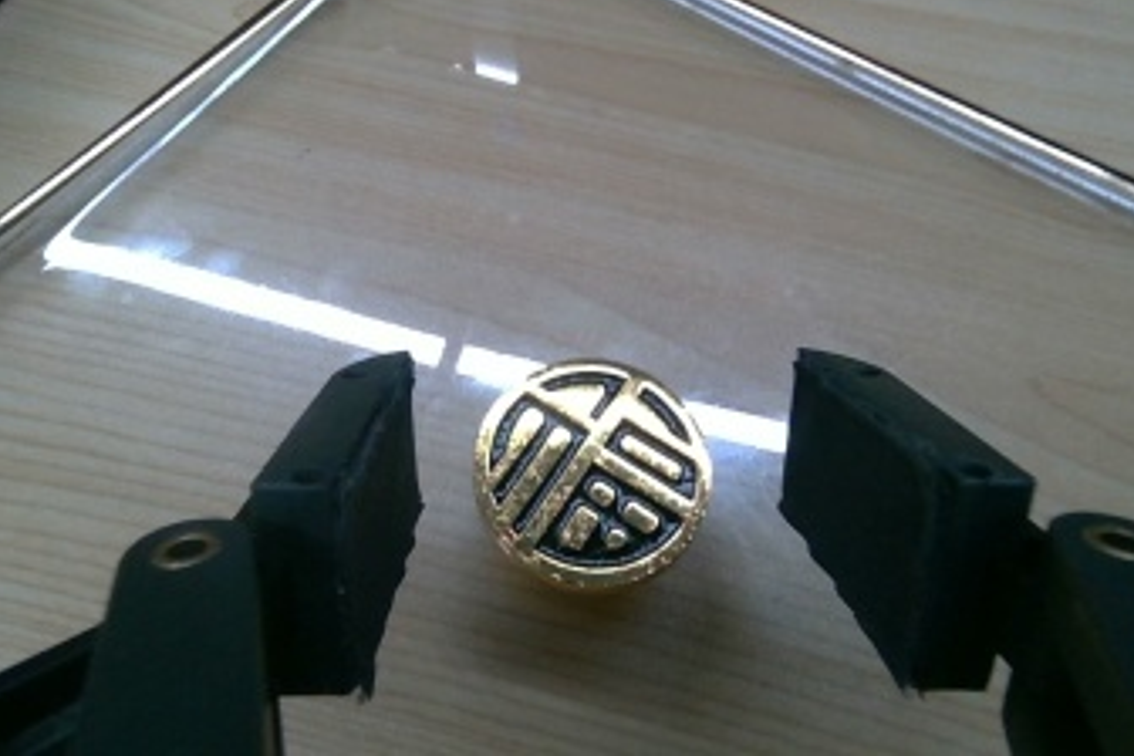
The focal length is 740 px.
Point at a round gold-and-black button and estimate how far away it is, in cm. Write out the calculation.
Location: (592, 470)
Edge pixels: (477, 475), (710, 475)
Apparent size = 710 − 477 = 233 px
True size ≈ 3.3 cm
Depth = focal length × true size ÷ apparent size = 740 × 3.3 ÷ 233 = 10.5 cm
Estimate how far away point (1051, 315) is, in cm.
14.8
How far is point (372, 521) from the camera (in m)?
0.077
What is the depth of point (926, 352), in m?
0.144
